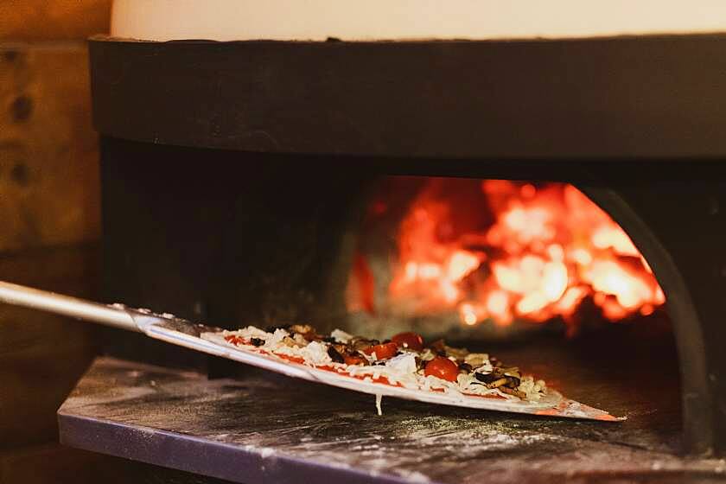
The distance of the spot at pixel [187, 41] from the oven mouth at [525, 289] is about 51 centimetres.
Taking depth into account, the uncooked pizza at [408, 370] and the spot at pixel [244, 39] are 29 centimetres apart.
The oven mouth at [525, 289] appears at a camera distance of 163 centimetres.
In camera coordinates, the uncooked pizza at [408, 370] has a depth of 131 centimetres.
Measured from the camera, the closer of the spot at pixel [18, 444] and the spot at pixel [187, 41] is the spot at pixel [187, 41].
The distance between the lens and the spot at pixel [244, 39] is 123 centimetres.
